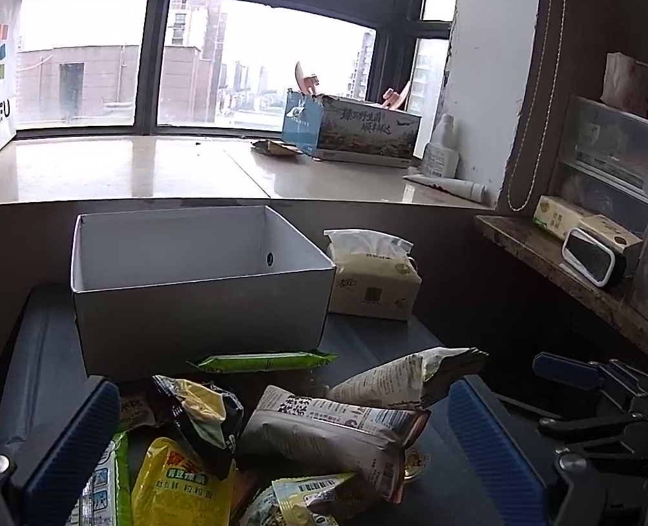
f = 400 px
- Which is nearest the camera out of the spot at pixel 399,505 and the spot at pixel 533,112?
- Looks like the spot at pixel 399,505.
- Identify whichever of the spot at pixel 258,99 and the spot at pixel 510,228 lies farther from the camera.
- I think the spot at pixel 258,99.
- Going by depth from the camera, is the spot at pixel 59,91 the nearer one relative to the spot at pixel 65,386?
- nope
- From the camera, how far is the spot at pixel 143,209?
- Close to 53.2 centimetres.
